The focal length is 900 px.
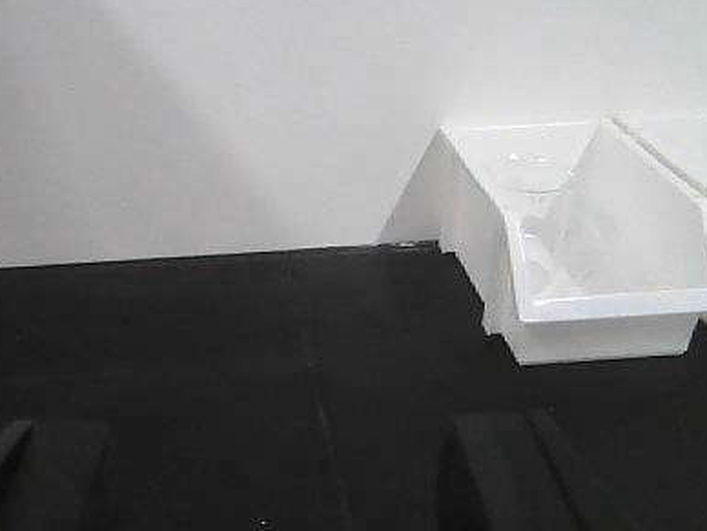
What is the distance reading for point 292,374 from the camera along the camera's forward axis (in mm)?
663

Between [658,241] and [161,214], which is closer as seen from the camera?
[658,241]

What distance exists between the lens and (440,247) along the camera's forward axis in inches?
33.17

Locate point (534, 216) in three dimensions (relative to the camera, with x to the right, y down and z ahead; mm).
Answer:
(156, -43, 792)

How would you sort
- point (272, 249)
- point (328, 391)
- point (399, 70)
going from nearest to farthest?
point (328, 391) → point (399, 70) → point (272, 249)

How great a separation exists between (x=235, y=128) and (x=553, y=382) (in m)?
0.33

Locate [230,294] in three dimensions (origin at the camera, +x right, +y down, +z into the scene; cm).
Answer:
(-10.5, 2.5, 76.2)

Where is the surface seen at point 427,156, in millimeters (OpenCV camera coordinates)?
(66, -99, 814)

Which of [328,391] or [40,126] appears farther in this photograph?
[40,126]

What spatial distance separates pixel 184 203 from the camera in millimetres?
794

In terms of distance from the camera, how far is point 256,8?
722 mm

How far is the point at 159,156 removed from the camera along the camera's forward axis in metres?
0.77

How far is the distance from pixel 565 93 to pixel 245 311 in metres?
0.34

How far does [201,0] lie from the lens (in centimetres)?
71.2

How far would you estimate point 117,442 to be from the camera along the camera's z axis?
59.5 centimetres

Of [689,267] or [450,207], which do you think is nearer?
[689,267]

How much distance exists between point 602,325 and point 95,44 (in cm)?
44.9

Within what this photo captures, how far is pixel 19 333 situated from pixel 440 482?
64.8 centimetres

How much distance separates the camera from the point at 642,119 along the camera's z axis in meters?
0.83

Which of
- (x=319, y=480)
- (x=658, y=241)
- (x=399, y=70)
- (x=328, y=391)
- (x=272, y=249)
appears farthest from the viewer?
(x=272, y=249)

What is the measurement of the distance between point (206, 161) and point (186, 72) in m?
0.08

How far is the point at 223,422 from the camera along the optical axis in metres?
0.61

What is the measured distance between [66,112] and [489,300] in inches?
14.91
